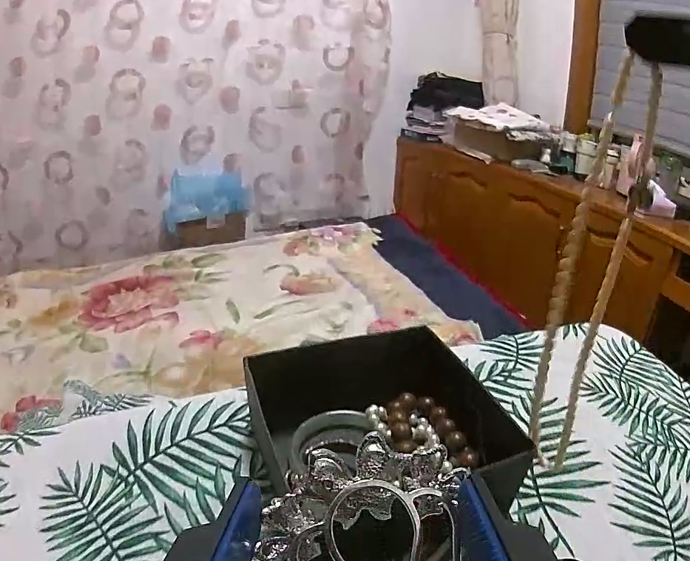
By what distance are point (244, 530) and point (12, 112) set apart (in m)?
2.10

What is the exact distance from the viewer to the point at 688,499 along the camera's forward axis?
8.90 inches

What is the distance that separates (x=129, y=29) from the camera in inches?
61.69

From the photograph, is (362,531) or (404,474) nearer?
(404,474)

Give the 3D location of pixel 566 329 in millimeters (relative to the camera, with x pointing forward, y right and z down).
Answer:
(422, 225, 43)

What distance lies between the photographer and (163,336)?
3.022 feet

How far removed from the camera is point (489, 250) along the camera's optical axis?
70.61 inches

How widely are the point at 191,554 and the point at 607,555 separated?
0.798 ft

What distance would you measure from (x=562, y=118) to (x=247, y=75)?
1.40 metres

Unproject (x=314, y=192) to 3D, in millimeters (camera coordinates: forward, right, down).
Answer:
(2186, -147, -433)

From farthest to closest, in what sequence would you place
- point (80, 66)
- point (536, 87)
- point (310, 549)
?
point (536, 87) > point (80, 66) > point (310, 549)

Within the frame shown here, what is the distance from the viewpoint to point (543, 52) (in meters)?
1.82

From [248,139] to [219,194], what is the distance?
0.29 m

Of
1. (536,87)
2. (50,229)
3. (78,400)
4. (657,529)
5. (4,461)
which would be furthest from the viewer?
(536,87)

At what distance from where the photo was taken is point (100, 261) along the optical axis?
187.3 centimetres

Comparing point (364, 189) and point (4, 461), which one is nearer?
point (4, 461)

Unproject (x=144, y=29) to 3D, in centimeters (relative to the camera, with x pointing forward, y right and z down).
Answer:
(159.9, -83.9, -111.5)

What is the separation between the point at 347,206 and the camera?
2262 mm

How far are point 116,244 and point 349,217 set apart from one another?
1.13 meters

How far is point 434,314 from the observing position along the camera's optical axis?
103.6cm

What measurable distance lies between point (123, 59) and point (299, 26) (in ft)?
2.56

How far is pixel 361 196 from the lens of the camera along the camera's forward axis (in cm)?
226.2

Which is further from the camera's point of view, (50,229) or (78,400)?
(50,229)
